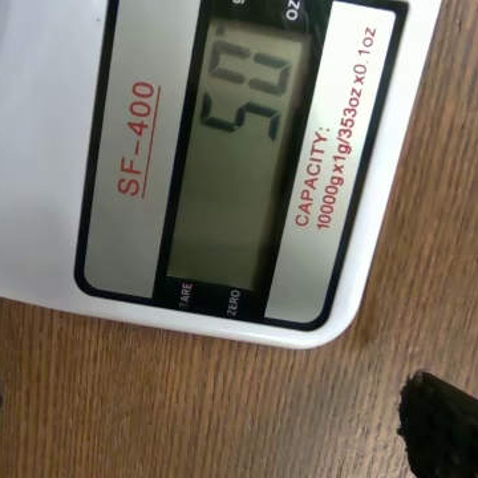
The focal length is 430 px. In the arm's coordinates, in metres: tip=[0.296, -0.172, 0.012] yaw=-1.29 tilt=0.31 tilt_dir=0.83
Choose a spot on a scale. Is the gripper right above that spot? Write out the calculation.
Scale: at (209, 193)
Spot straight below the gripper: (217, 350)
Gap right in the image ≈ 0.001 m
Gap up in the image ≈ 0.043 m
Image right, in the arm's axes = (cos(yaw), sin(yaw)) = (cos(-1.29), sin(-1.29)) = (0.277, -0.961)
Image up, in the arm's axes = (-sin(yaw), cos(yaw)) = (0.961, 0.277)
Move = gap right × image right + gap up × image up = 0.001 × (0.277, -0.961) + 0.043 × (0.961, 0.277) = (0.042, 0.011) m
Target = tip + move = (0.296, -0.172) + (0.042, 0.011) = (0.338, -0.161) m
Distance to move = √(0.042² + 0.011²) = 0.043 m
Lined up (within 0.02 m)? 0.043 ≥ 0.02, so no
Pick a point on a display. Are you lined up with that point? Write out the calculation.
Display: at (255, 55)
Spot straight below the gripper: (217, 350)
Gap right in the image ≈ 0.009 m
Gap up in the image ≈ 0.071 m
Image right, in the arm's axes = (cos(yaw), sin(yaw)) = (cos(-1.29), sin(-1.29)) = (0.277, -0.961)
Image up, in the arm's axes = (-sin(yaw), cos(yaw)) = (0.961, 0.277)
Move = gap right × image right + gap up × image up = 0.009 × (0.277, -0.961) + 0.071 × (0.961, 0.277) = (0.071, 0.011) m
Target = tip + move = (0.296, -0.172) + (0.071, 0.011) = (0.367, -0.161) m
Distance to move = √(0.071² + 0.011²) = 0.072 m
Lined up (within 0.02 m)? 0.072 ≥ 0.02, so no
